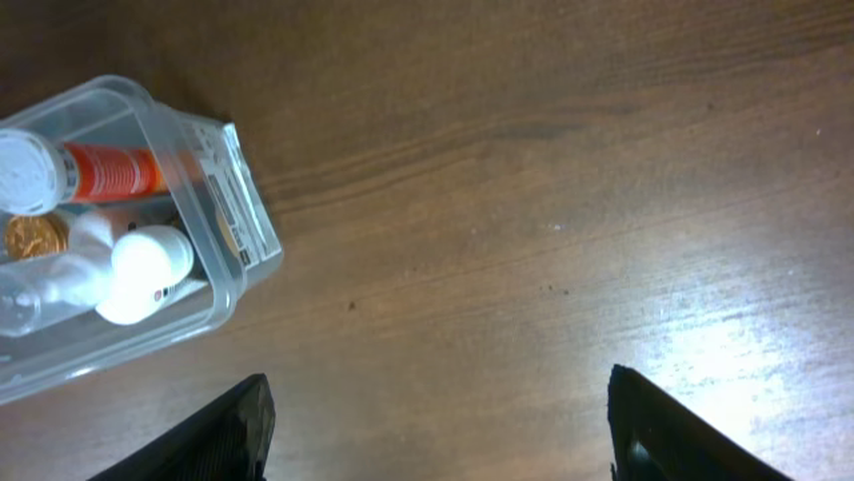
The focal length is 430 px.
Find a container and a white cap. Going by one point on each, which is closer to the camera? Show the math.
Container: at (104, 114), depth: about 21.9 cm
White cap: at (34, 173), depth: about 17.2 cm
Compare the depths: 17.2 < 21.9
Closer: white cap
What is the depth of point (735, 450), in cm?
6.2
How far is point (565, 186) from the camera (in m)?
0.29
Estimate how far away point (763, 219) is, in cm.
27.8
